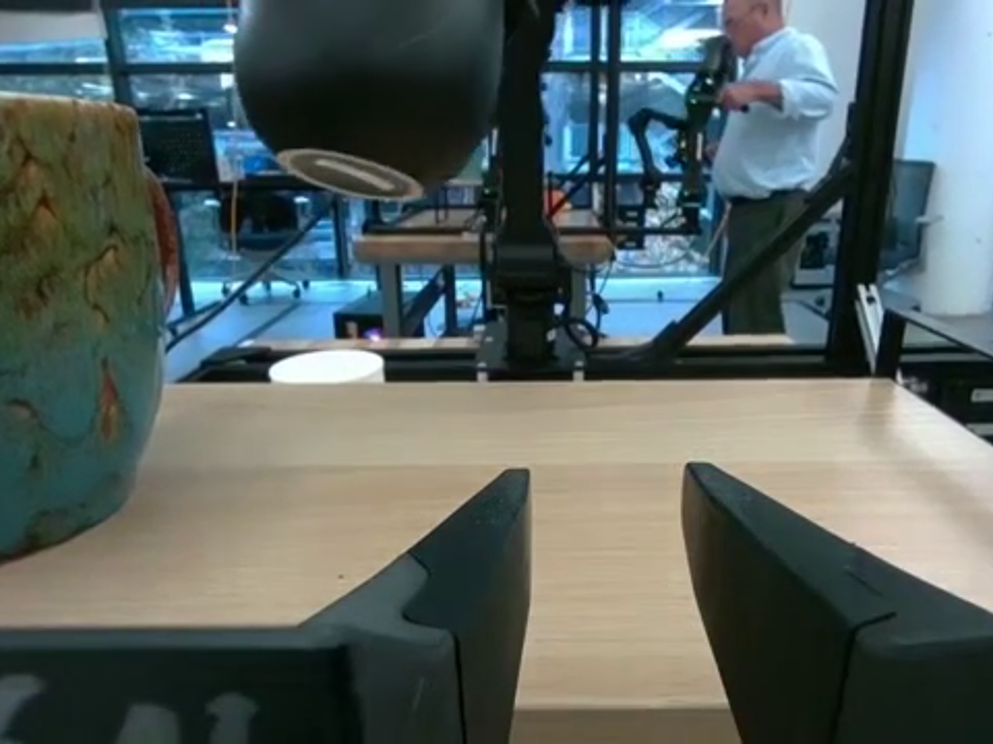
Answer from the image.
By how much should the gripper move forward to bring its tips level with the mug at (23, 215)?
5.7 cm

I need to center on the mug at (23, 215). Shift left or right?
Left

